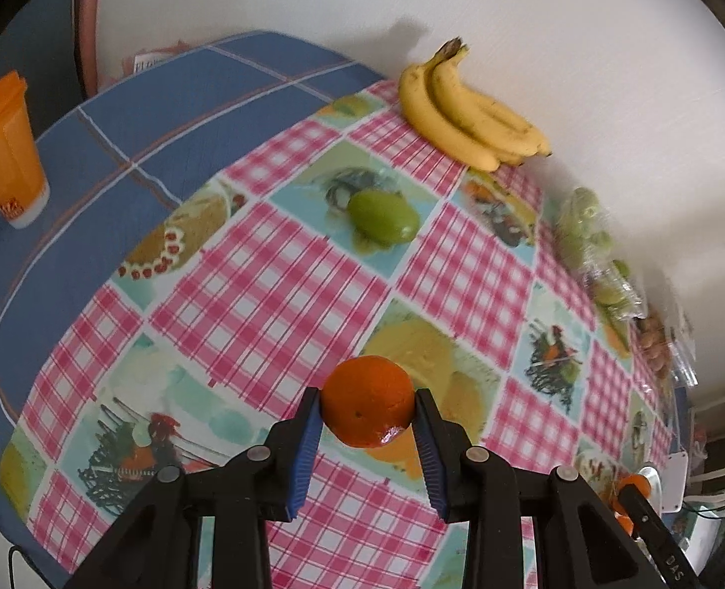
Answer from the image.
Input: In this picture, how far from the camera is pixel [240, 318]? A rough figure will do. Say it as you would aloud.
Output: eighteen centimetres
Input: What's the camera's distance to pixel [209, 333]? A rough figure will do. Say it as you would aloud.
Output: seventeen centimetres
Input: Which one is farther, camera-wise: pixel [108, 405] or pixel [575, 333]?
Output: pixel [575, 333]
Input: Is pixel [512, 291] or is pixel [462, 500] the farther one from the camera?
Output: pixel [512, 291]
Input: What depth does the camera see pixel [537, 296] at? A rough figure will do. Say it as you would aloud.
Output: twenty-eight centimetres
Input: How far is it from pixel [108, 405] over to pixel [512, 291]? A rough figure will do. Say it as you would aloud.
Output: thirty-four centimetres
